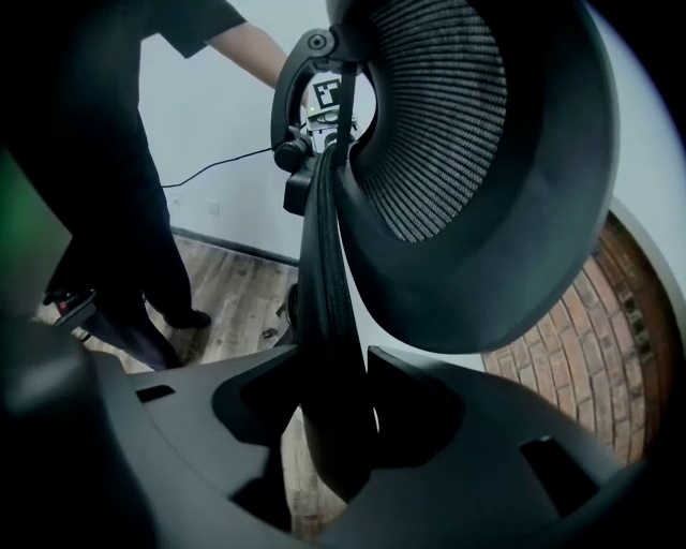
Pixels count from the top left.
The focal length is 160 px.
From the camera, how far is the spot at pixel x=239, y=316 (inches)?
36.1
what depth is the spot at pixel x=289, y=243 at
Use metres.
1.130
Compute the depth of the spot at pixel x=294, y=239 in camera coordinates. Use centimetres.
110.3
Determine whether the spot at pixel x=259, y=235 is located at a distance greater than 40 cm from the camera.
Yes
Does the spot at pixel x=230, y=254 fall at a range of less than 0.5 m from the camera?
No
